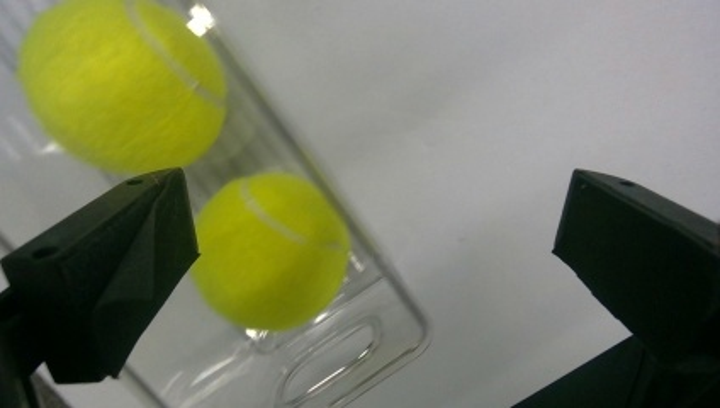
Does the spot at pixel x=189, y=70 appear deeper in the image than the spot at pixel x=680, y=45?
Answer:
nope
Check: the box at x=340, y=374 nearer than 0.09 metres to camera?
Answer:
nope
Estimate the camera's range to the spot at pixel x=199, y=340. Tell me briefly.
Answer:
Maybe 0.207 metres.
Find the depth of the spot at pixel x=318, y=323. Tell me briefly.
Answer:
That's 0.210 metres.
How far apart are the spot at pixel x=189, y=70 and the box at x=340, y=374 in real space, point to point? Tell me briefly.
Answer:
About 0.179 metres.
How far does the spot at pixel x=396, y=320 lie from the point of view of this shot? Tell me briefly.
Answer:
Roughly 0.213 metres from the viewpoint.
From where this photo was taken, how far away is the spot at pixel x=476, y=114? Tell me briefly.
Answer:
The spot at pixel x=476, y=114 sits about 0.193 metres away.
